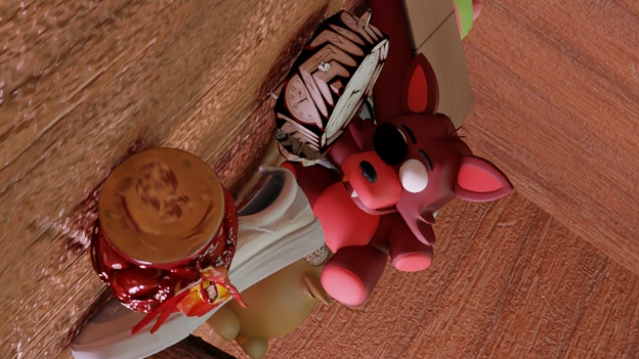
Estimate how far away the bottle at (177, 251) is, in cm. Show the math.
Endpoints: (152, 148), (152, 334)
True size ≈ 11.2 cm
Apparent size = 334 - 148 = 186 px
Focal length ≈ 940 px
Distance = focal length × true size / apparent size = 940 × 11.2 / 186 = 56.6 cm
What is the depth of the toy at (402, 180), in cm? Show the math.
Endpoints: (330, 297), (491, 162)
True size ≈ 19.4 cm
Apparent size = √((491 - 330)² + (297 - 162)²) = 210 px
Distance = focal length × true size / apparent size = 940 × 19.4 / 210 = 86.8 cm
